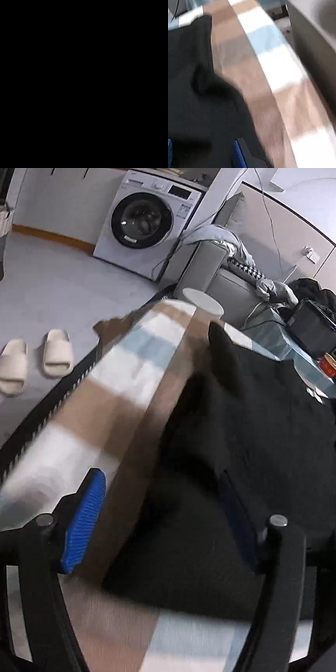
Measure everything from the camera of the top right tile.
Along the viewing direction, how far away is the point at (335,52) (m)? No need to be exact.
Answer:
From the lens, the point at (335,52) is about 0.16 meters away.
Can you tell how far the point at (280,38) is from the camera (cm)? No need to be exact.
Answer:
The point at (280,38) appears at a camera distance of 28 centimeters.
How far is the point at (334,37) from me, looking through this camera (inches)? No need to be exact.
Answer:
The point at (334,37) is at a depth of 7 inches.
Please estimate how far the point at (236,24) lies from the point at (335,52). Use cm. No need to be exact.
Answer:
Between the point at (236,24) and the point at (335,52), the distance is 23 centimeters.
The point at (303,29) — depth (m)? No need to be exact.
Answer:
The distance from the camera to the point at (303,29) is 0.23 meters.
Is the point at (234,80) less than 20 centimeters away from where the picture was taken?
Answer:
nope
